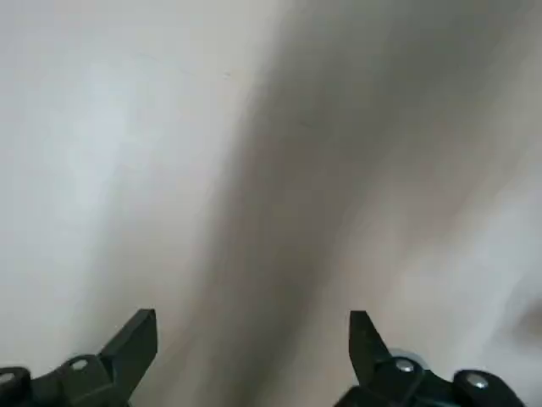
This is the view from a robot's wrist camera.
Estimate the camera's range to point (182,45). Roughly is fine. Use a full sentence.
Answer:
Looking through the camera, point (182,45) is about 35 cm away.
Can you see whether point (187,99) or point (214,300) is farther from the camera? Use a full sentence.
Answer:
Comparing how far point (187,99) and point (214,300) are from the camera, the farther is point (214,300).
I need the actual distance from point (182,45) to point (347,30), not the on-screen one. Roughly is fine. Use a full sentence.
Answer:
The straight-line distance between point (182,45) and point (347,30) is 19 cm.
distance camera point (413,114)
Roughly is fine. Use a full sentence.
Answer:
Point (413,114) lies at roughly 41 cm from the camera.
